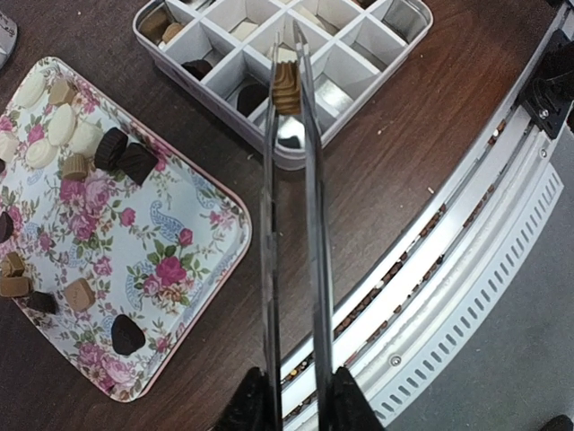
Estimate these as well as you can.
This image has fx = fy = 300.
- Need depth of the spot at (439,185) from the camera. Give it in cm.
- About 25.0 cm
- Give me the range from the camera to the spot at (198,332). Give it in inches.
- About 9.3 in
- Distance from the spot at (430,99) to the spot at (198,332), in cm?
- About 29.6 cm
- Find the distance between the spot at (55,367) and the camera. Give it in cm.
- About 22.3 cm
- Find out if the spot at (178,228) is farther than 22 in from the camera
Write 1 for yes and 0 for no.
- 0
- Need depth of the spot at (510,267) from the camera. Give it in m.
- About 0.252 m
